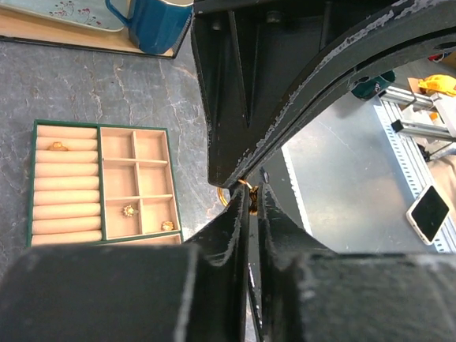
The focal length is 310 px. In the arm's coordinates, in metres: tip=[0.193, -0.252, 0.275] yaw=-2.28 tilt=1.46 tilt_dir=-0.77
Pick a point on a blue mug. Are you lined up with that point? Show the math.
Blue mug: at (160, 10)
Where the gripper would land if it went straight down: (146, 282)
Offset right in the picture ≈ -0.061 m (as if seen from straight overhead; perspective puts the point's pixel right of the landing spot)
Offset up in the picture ≈ 0.317 m
Picture right, in the arm's axes = (cos(yaw), sin(yaw)) = (cos(-2.28), sin(-2.28)) = (-0.651, -0.759)
Picture up, in the arm's axes = (-sin(yaw), cos(yaw)) = (0.759, -0.651)
Move = offset right × picture right + offset up × picture up = -0.061 × (-0.651, -0.759) + 0.317 × (0.759, -0.651) = (0.280, -0.160) m
Target = tip + move = (0.193, -0.252) + (0.280, -0.160) = (0.473, -0.412) m
Distance to move = √(0.280² + (-0.160)²) = 0.322 m
Lined up (within 0.02 m)? 0.322 ≥ 0.02, so no
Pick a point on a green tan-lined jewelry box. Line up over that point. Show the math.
Green tan-lined jewelry box: at (102, 188)
Where the gripper would land if it went straight down: (146, 282)
Offset right in the picture ≈ -0.070 m
Offset up in the picture ≈ 0.093 m
Picture right, in the arm's axes = (cos(yaw), sin(yaw)) = (cos(-2.28), sin(-2.28)) = (-0.651, -0.759)
Picture up, in the arm's axes = (-sin(yaw), cos(yaw)) = (0.759, -0.651)
Move = offset right × picture right + offset up × picture up = -0.070 × (-0.651, -0.759) + 0.093 × (0.759, -0.651) = (0.116, -0.007) m
Target = tip + move = (0.193, -0.252) + (0.116, -0.007) = (0.309, -0.259) m
Distance to move = √(0.116² + (-0.007)²) = 0.116 m
Already lined up (within 0.02 m)? 0.116 ≥ 0.02, so no
